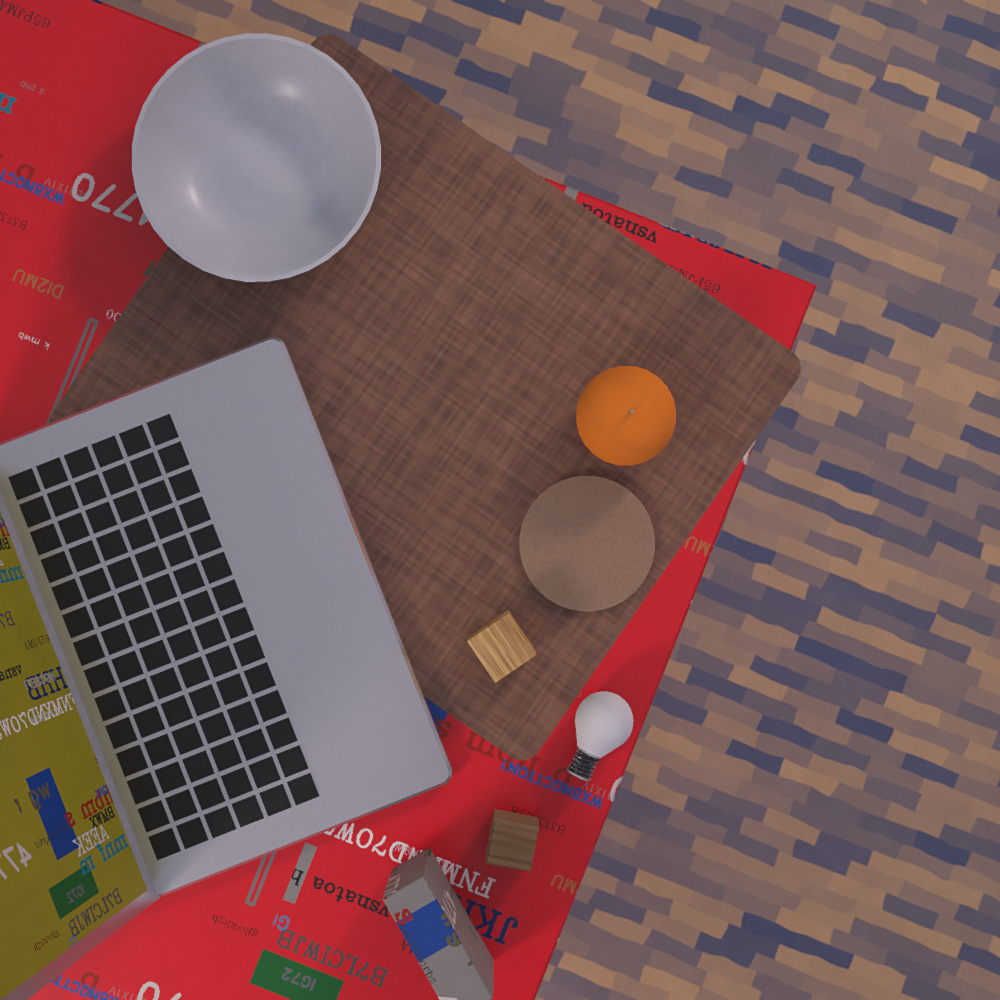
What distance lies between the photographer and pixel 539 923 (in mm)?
866

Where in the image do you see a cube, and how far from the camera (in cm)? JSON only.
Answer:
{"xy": [501, 646], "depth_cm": 83.7}

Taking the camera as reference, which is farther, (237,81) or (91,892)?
(237,81)

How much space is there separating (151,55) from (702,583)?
1.06m

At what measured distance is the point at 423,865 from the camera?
2.702ft

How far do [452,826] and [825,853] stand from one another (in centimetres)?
99.7

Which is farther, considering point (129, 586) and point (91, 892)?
point (129, 586)

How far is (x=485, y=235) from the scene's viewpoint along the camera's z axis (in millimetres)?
873

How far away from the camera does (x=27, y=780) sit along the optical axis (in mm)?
775

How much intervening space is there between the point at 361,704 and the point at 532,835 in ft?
0.45

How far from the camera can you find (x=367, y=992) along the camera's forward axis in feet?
2.84

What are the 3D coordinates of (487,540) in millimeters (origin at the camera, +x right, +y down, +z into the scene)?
(-8, 26, 869)

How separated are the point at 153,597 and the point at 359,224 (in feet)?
0.89

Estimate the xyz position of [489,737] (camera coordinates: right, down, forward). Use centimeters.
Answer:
(-0.7, 15.4, 86.7)

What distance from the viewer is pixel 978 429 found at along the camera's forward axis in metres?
1.73

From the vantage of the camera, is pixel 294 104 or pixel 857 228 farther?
pixel 857 228

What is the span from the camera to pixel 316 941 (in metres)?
0.87

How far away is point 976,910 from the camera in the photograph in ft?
5.65

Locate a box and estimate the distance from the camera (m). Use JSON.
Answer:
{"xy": [439, 930], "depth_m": 0.795}
